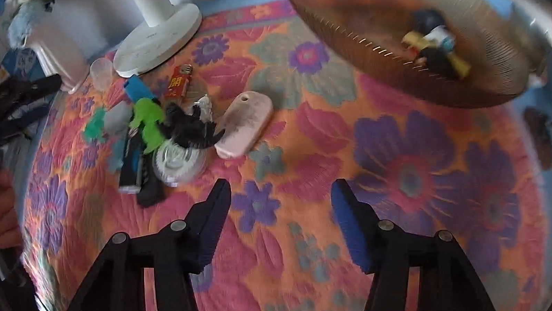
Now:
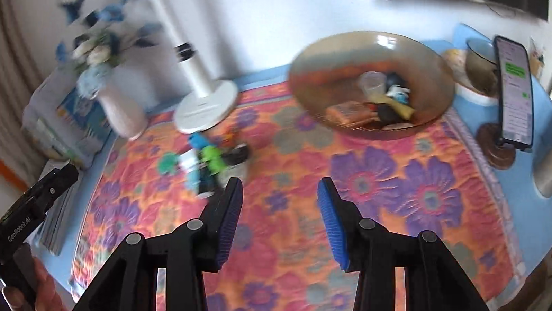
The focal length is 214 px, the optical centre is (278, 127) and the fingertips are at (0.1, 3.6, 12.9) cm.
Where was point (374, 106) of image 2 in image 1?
[417, 51]
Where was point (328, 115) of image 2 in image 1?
[350, 48]
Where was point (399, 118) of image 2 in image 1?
[453, 72]
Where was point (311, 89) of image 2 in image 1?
[318, 10]
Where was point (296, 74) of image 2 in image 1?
out of view
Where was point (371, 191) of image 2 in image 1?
[423, 192]
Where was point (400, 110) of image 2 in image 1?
[453, 62]
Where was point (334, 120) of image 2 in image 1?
[359, 57]
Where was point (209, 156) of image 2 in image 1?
[143, 115]
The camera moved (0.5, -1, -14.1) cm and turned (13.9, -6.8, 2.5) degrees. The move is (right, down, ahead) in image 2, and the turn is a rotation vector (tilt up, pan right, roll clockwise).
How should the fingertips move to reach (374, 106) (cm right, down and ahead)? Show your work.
Same point in image 1: (417, 51)
Lens distortion: too large to triangulate
Depth ≈ 30.3 cm
Right of the camera ≈ 14.7 cm
Down from the camera ≈ -3.3 cm
Offset = (right, down, depth) - fingertips = (14.7, -3.3, 30.3) - (0.1, 3.6, 12.9) = (14.6, -6.9, 17.4) cm
Between the fingers? no
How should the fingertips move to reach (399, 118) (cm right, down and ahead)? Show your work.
Same point in image 1: (453, 72)
Lens distortion: too large to triangulate
Depth ≈ 27.3 cm
Right of the camera ≈ 17.5 cm
Down from the camera ≈ -1.4 cm
Offset = (right, down, depth) - fingertips = (17.5, -1.4, 27.3) - (0.1, 3.6, 12.9) = (17.4, -5.0, 14.4) cm
Between the fingers? no
